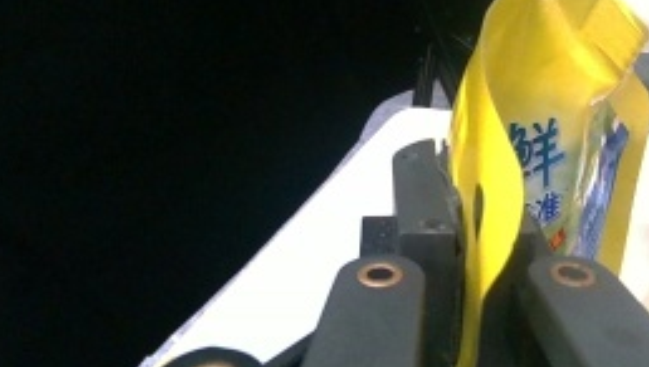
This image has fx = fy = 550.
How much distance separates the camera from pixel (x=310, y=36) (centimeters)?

Roughly 129 centimeters.

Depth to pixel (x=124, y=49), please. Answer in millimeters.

Roughly 1061 millimeters.

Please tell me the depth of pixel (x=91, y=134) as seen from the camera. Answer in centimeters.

Roughly 107 centimeters.

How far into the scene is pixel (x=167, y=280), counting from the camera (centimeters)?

Roughly 122 centimeters.

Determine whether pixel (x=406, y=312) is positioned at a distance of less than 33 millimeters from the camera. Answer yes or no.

No.

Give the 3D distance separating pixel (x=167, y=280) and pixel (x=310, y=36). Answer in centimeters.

Roughly 63 centimeters.

